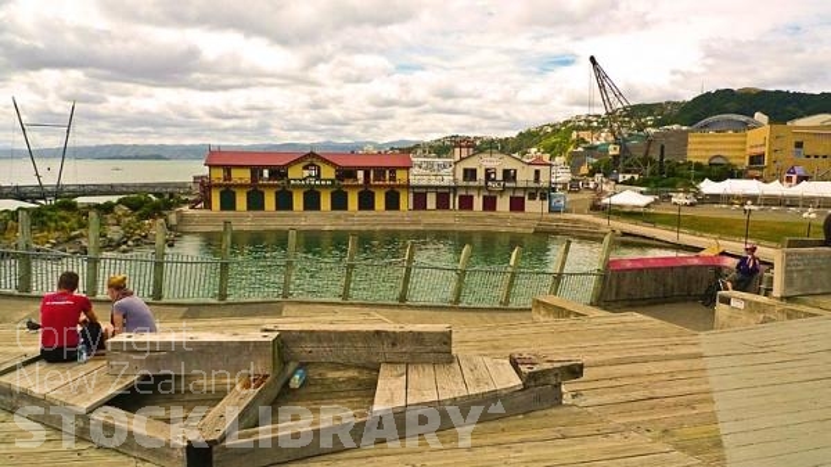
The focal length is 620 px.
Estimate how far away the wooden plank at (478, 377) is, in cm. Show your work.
Opposite edges: (470, 355), (482, 393)
Real size: about 29.2 cm
Size in pixels = sqrt((482 - 470)^2 + (393 - 355)^2) = 40 px
Depth = focal length * real size / size in pixels = 620 * 29.2 / 40 = 452.6 cm
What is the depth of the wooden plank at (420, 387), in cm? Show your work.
Opposite edges: (422, 363), (422, 403)
Real size: about 28.1 cm
Size in pixels = 403 - 363 = 40 px
Depth = focal length * real size / size in pixels = 620 * 28.1 / 40 = 435.6 cm
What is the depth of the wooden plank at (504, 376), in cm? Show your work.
Opposite edges: (482, 358), (522, 387)
Real size: about 36.7 cm
Size in pixels = sqrt((522 - 482)^2 + (387 - 358)^2) = 49 px
Depth = focal length * real size / size in pixels = 620 * 36.7 / 49 = 464.4 cm
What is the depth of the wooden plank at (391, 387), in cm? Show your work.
Opposite edges: (389, 363), (389, 409)
Real size: about 31.5 cm
Size in pixels = 409 - 363 = 46 px
Depth = focal length * real size / size in pixels = 620 * 31.5 / 46 = 424.6 cm
